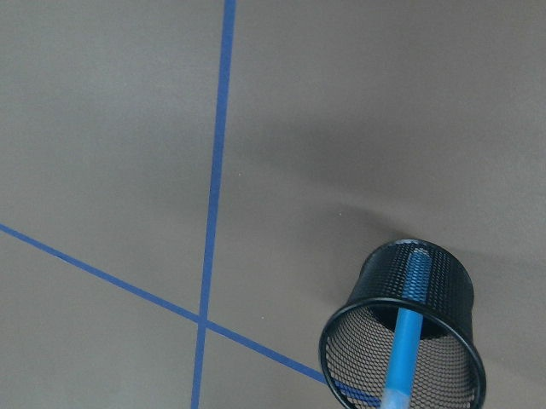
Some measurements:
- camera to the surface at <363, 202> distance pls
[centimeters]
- It's about 30.4 centimeters away.
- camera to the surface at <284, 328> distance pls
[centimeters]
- It's about 36.9 centimeters away.
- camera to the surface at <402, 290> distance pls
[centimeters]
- It's about 22.2 centimeters away.
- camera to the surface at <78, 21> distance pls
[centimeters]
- It's about 37.2 centimeters away.
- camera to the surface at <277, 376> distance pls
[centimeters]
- It's about 38.9 centimeters away.
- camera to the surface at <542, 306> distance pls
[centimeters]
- It's about 26.9 centimeters away.
